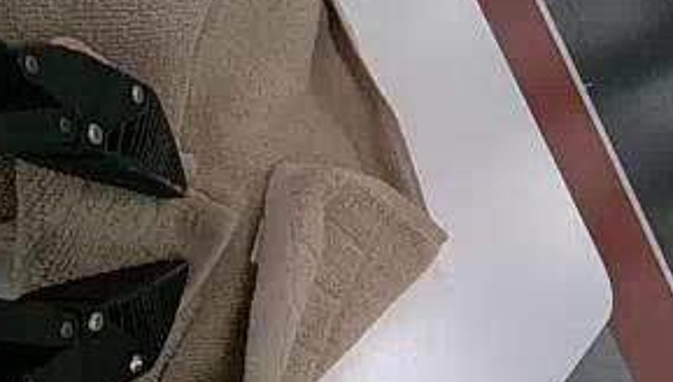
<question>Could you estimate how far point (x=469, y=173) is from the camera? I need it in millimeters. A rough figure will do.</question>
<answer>Close to 394mm.</answer>
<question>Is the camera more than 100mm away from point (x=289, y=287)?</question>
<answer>yes</answer>
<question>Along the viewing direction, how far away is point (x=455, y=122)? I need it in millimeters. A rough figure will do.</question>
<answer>Looks like 406mm.</answer>
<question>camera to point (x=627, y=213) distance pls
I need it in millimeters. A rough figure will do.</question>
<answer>Point (x=627, y=213) sits about 2635mm away.</answer>
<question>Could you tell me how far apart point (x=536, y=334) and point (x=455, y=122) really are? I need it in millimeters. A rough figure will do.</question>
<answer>About 178mm apart.</answer>
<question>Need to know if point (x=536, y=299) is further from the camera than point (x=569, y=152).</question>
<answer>no</answer>
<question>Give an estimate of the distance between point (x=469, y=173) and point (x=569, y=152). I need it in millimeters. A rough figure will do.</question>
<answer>I'd say 2296mm.</answer>
